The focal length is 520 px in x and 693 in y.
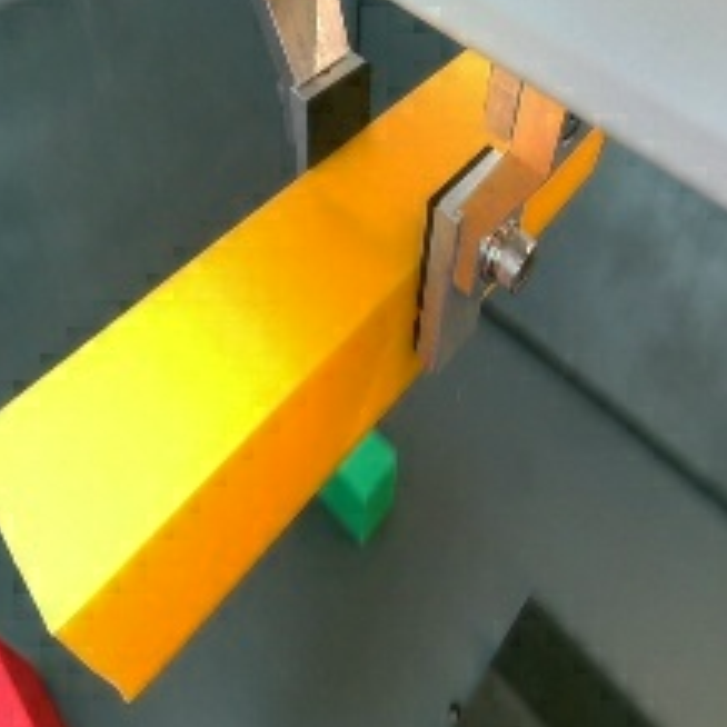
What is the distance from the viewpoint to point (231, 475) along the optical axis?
0.346 feet

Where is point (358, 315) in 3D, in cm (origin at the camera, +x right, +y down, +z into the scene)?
(-0.1, -0.8, 12.1)

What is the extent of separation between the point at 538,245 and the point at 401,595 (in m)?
0.227

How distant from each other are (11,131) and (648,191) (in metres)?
0.426

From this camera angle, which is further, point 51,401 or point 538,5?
point 51,401

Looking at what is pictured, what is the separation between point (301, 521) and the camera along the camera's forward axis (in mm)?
341

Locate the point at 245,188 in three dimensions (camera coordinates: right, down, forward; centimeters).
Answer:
(-9.9, -11.0, 43.9)

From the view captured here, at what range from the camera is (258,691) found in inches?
11.40

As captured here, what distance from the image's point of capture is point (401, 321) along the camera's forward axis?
13.6 centimetres

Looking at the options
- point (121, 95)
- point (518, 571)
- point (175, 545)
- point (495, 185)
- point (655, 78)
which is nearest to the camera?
point (655, 78)

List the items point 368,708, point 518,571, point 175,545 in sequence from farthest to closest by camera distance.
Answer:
point 518,571 > point 368,708 > point 175,545

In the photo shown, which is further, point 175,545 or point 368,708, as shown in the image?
point 368,708

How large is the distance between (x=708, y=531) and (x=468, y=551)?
0.161 metres

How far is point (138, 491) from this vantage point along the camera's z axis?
0.097 m

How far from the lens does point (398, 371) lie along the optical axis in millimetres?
148

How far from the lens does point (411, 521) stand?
344mm

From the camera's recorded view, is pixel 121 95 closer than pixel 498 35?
No

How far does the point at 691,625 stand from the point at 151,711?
0.320 metres

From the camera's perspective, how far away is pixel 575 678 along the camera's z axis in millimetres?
270

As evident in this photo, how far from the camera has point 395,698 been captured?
0.951 ft

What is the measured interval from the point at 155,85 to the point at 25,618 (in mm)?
287

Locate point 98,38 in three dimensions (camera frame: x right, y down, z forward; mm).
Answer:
(-185, -170, 362)

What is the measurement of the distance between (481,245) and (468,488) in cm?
25.2
